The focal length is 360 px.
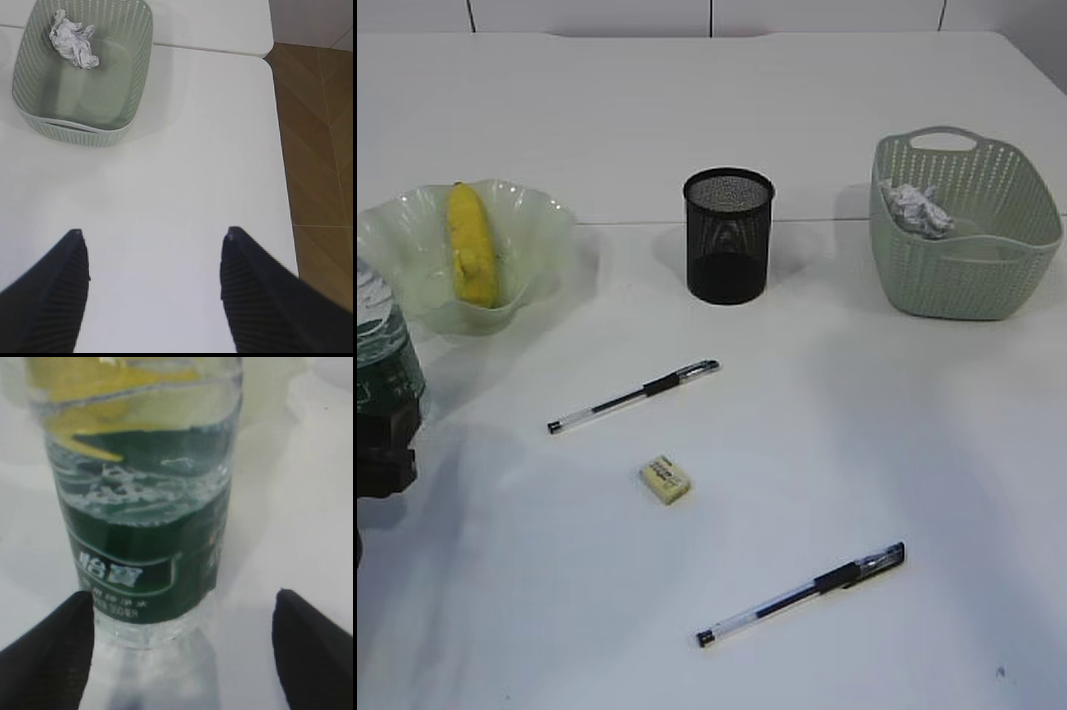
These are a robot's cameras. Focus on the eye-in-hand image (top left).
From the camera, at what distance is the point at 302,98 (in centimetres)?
145.3

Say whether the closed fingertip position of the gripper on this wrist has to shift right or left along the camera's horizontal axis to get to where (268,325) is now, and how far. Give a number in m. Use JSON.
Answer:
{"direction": "right", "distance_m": 0.027}

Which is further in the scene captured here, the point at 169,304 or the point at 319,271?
the point at 319,271

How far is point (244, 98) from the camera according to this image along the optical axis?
57.6 cm

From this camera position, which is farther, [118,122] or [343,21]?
[343,21]

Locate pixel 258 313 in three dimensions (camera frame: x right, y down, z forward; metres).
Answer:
(0.019, 0.032, 0.087)

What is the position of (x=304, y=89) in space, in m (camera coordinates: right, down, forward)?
(0.511, -0.346, 1.467)

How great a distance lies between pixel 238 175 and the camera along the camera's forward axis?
0.54 m

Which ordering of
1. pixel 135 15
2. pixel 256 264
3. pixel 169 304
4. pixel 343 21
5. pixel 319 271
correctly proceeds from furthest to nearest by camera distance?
1. pixel 343 21
2. pixel 319 271
3. pixel 135 15
4. pixel 169 304
5. pixel 256 264

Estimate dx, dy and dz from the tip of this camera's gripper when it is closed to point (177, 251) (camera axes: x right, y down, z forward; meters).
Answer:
(0.008, 0.078, 0.361)

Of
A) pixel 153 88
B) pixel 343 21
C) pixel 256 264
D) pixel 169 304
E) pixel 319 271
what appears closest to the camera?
pixel 256 264

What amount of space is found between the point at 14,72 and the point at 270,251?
1.317 ft

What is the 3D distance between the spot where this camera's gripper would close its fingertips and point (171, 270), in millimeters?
367

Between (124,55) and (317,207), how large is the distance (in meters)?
1.02

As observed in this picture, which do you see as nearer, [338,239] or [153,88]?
[153,88]

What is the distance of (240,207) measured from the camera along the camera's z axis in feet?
1.71

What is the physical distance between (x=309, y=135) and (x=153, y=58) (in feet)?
3.32

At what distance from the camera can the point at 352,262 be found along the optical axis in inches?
51.47

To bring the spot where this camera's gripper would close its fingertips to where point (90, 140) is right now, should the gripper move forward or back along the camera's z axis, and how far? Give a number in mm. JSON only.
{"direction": "forward", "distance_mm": 330}

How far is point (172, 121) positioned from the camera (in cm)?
53.6

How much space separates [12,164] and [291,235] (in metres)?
0.40

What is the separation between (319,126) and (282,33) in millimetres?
402

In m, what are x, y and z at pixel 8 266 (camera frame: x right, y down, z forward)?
(-0.202, 0.108, 0.430)

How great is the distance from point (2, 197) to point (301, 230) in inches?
42.54

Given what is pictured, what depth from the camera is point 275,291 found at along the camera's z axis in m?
0.08

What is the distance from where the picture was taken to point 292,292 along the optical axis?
0.08 metres

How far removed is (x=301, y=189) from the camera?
134.1 centimetres
